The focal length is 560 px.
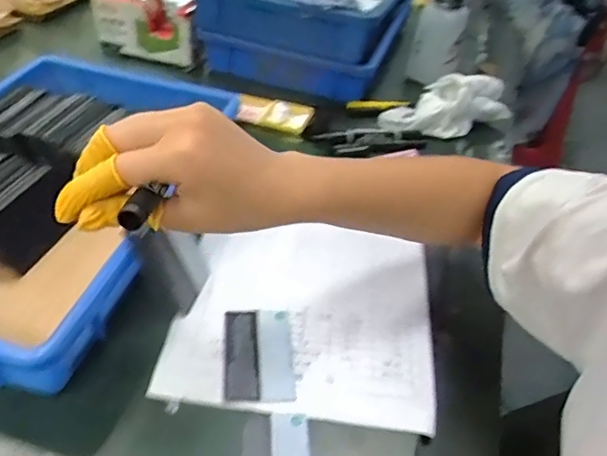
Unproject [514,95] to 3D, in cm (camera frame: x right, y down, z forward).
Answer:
(61.8, -38.9, 164.0)

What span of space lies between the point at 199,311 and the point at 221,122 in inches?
7.50

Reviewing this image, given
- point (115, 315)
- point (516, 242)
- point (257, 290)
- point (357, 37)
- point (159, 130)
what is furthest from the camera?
point (357, 37)

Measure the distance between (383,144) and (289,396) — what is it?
1.113ft

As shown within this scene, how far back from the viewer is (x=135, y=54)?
749 mm

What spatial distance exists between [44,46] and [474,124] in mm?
597

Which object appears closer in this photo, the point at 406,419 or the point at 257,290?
the point at 406,419

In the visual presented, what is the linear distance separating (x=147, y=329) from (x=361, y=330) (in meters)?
0.170

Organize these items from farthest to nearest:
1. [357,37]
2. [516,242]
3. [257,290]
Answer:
[357,37] → [257,290] → [516,242]

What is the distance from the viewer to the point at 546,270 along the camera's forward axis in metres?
0.343

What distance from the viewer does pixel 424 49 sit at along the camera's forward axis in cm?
77.8

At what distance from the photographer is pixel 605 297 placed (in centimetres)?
29.9

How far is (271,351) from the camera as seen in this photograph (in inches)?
17.18

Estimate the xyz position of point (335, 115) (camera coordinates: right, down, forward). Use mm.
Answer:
(40, -141, 701)

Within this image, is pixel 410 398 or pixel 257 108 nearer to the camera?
pixel 410 398

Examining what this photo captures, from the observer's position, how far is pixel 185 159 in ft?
0.987

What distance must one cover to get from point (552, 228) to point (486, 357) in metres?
0.175

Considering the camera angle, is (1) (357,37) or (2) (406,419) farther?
(1) (357,37)

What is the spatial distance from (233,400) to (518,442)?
9.54 inches

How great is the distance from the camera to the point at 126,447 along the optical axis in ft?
1.226

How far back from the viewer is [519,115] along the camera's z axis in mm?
1695

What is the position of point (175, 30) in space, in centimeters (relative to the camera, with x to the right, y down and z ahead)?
(-16.3, -25.0, 71.1)

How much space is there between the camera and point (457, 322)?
1.605 ft
